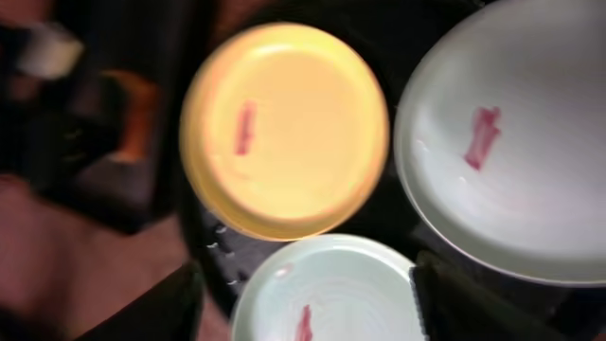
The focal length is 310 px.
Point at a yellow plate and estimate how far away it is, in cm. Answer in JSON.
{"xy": [284, 133], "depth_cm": 28.1}
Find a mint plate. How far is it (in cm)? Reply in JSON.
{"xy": [327, 295], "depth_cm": 26.6}
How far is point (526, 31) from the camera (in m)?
0.204
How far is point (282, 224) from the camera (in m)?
0.281
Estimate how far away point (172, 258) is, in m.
0.330
